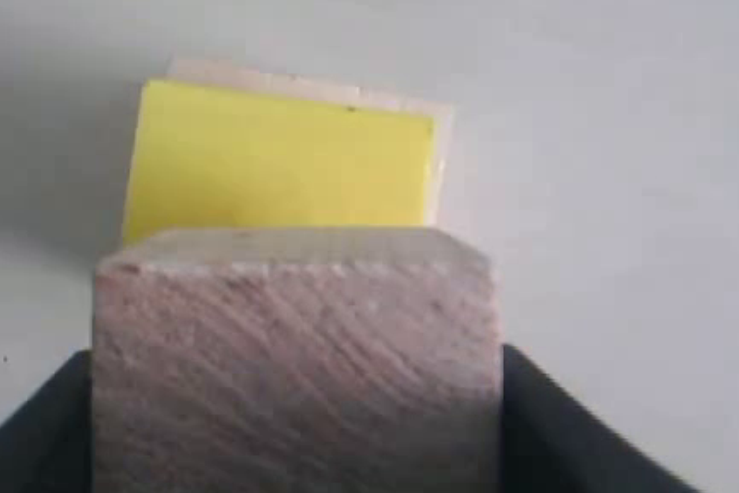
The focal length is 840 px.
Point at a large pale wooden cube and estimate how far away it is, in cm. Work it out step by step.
Pixel: (299, 381)
Endpoints: (94, 423), (499, 423)
Size in the image = 499 − 94 = 405 px
Real size ≈ 4.5 cm
Depth = focal length × real size ÷ size in the image = 840 × 4.5 ÷ 405 = 9.3 cm
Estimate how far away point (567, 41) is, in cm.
30.6
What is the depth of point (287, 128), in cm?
17.4
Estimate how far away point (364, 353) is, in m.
0.093
